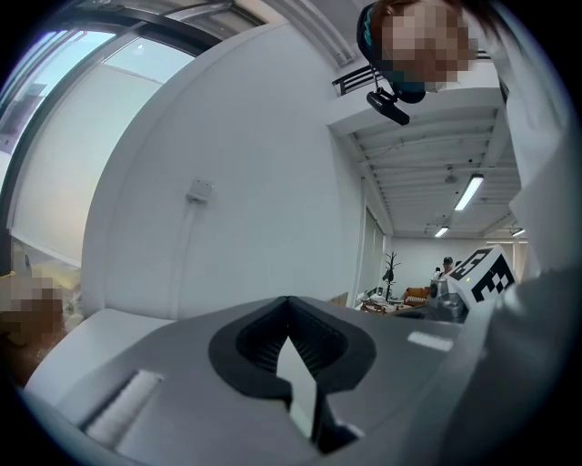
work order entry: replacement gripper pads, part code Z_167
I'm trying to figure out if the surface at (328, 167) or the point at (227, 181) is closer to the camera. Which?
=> the point at (227, 181)
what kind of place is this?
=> an indoor room with white walls
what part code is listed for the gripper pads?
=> Z_167
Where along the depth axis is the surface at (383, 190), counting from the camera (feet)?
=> 8.9 feet
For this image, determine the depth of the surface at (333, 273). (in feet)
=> 4.1 feet
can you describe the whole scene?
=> a black gripper sits at the bottom centre in front of a grey surface, with a plain white wall behind it and a large window on the left. on the right there's someone with a headset at the top, a black and white patterned marker, and a room with ceiling lights further back. two areas are blurred out, one at the top and one at the left edge.
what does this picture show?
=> a fisheye view past a black gripper over a grey surface, with a white wall, a window and a bright room in the background.
